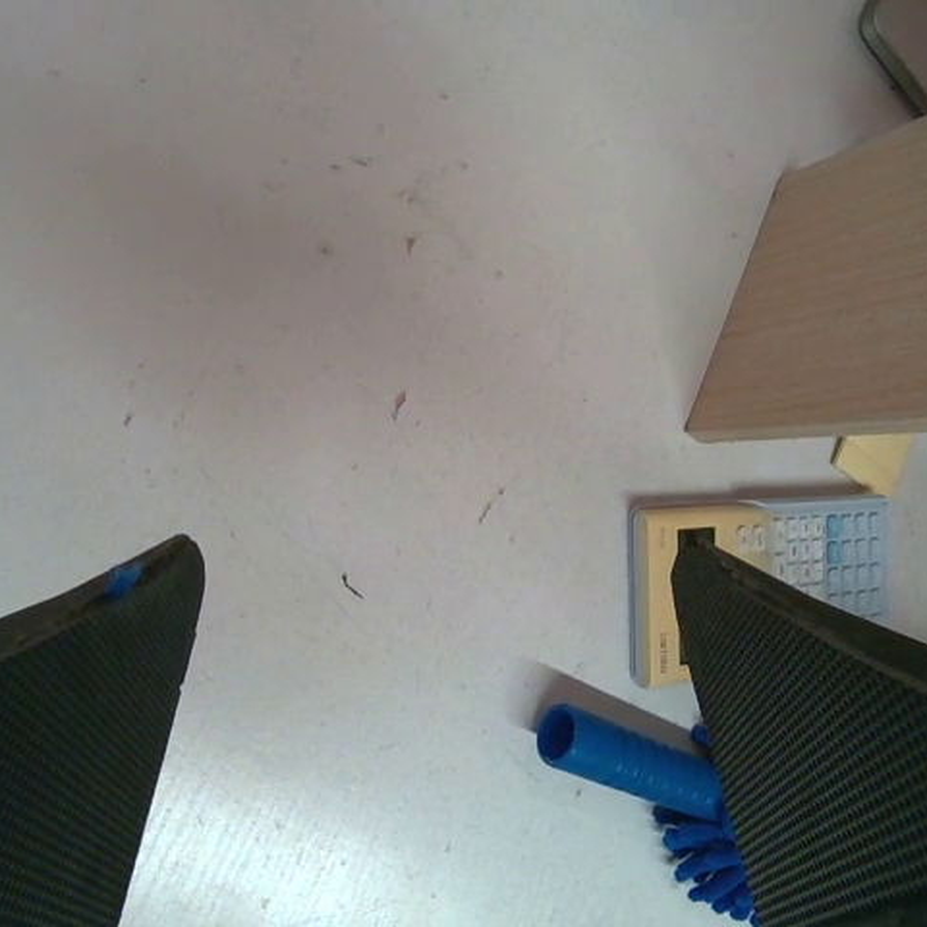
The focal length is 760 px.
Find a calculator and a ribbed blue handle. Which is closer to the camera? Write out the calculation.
Calculator: at (823, 545), depth ≈ 36.9 cm
Ribbed blue handle: at (584, 744), depth ≈ 29.1 cm
Compare the depths: 29.1 < 36.9
Closer: ribbed blue handle
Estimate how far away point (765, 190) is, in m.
0.38
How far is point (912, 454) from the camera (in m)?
0.43
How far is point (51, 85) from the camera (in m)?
0.24
